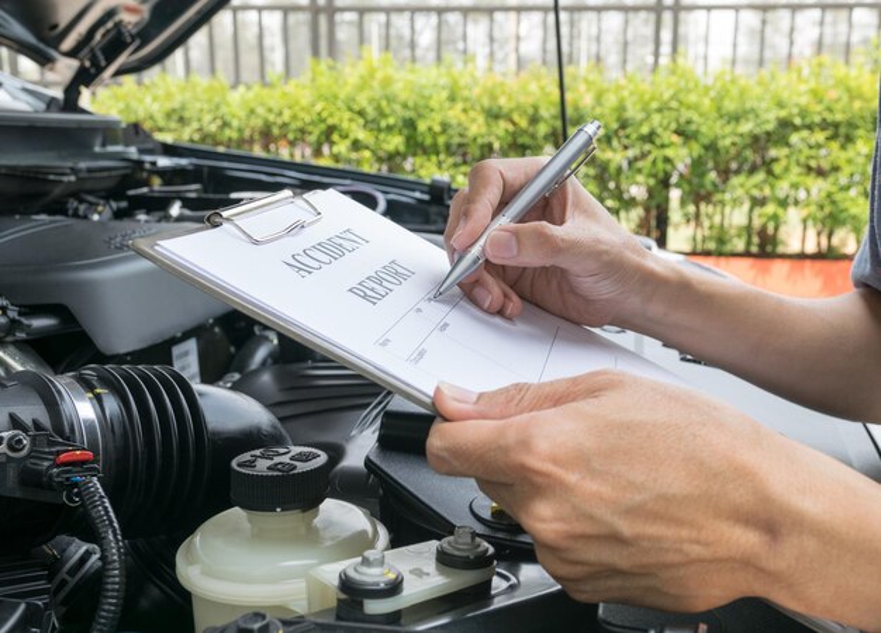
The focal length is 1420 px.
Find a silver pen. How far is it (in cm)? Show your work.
Location: (528, 199)
Endpoints: (435, 297), (600, 125)
Apparent span = √((600 − 435)² + (297 − 125)²) = 238 px
Physical span ≈ 14.6 cm
Distance from the camera = focal length × physical span / apparent span = 1420 × 14.6 / 238 = 87.1 cm
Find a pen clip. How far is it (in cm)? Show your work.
Location: (573, 169)
Endpoints: (545, 196), (596, 145)
Apparent span = √((596 − 545)² + (196 − 145)²) = 72 px
Physical span ≈ 4.5 cm
Distance from the camera = focal length × physical span / apparent span = 1420 × 4.5 / 72 = 88.8 cm
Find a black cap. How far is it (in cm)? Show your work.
Location: (279, 478)
Endpoints: (230, 483), (330, 471)
Apparent span = √((330 − 230)² + (483 − 471)²) = 101 px
Physical span ≈ 4.8 cm
Distance from the camera = focal length × physical span / apparent span = 1420 × 4.8 / 101 = 67.5 cm
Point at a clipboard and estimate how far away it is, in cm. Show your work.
Location: (365, 308)
Endpoints: (137, 241), (677, 380)
Apparent span = √((677 − 137)² + (380 − 241)²) = 558 px
Physical span ≈ 27.9 cm
Distance from the camera = focal length × physical span / apparent span = 1420 × 27.9 / 558 = 71.0 cm
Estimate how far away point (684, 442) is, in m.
0.621
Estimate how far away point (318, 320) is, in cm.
66.3
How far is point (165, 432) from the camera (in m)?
0.719
